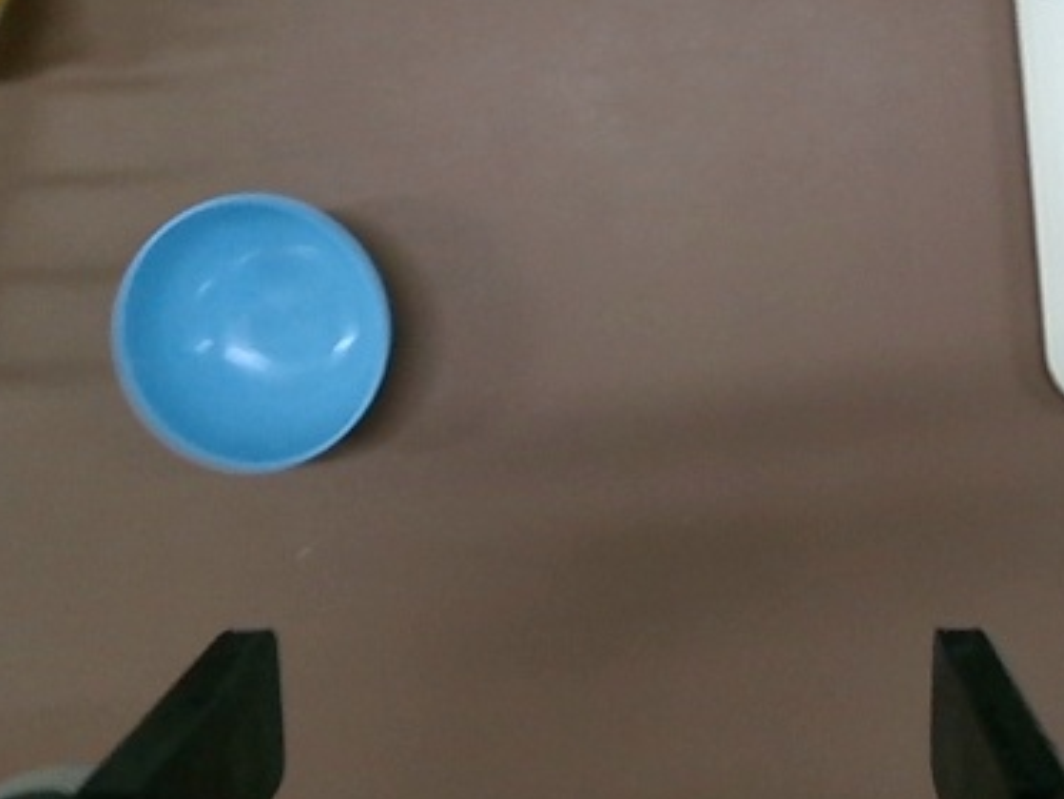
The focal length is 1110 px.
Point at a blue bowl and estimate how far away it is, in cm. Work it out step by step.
Location: (252, 332)
Opposite edges: (112, 333), (392, 333)
Size in pixels = 392 - 112 = 280 px
Physical size ~ 13.4 cm
Distance from the camera = focal length * physical size / size in pixels = 1110 * 13.4 / 280 = 53.1 cm
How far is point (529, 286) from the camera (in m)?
0.582
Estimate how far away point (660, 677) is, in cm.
58.5
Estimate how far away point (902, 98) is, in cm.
57.5
